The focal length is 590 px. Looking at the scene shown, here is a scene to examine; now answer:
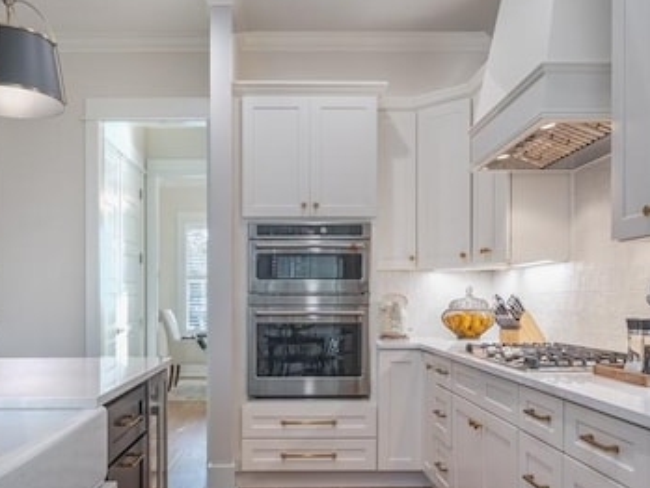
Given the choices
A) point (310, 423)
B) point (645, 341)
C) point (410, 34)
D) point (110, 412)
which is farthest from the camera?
point (410, 34)

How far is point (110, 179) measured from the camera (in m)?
4.36

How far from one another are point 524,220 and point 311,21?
6.06 feet

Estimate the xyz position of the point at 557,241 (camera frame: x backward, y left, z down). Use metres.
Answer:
(-3.34, -1.21, -0.01)

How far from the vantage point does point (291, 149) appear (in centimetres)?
365

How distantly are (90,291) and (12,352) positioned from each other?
0.72 metres

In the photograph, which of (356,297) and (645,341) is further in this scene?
(356,297)

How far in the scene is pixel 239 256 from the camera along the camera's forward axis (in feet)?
11.9

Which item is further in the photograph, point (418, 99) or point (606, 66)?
point (418, 99)

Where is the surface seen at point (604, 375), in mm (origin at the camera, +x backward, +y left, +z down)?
(-2185, -950, 460)

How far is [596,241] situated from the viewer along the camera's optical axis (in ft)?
10.1

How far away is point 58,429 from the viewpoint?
1370mm

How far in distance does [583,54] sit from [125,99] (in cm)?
287

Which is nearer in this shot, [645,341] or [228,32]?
[645,341]

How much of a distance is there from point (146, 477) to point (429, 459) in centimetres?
194

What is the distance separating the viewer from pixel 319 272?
3.67m

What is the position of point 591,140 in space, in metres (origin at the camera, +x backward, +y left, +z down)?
(-2.75, -1.13, -0.44)

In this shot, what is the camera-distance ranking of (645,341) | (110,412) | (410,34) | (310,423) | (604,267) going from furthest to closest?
(410,34), (310,423), (604,267), (645,341), (110,412)

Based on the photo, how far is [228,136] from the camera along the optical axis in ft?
11.5

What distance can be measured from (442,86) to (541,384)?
2680 millimetres

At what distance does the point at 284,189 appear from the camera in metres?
3.64

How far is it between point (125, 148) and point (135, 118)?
105 centimetres

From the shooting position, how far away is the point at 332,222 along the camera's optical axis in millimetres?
3693
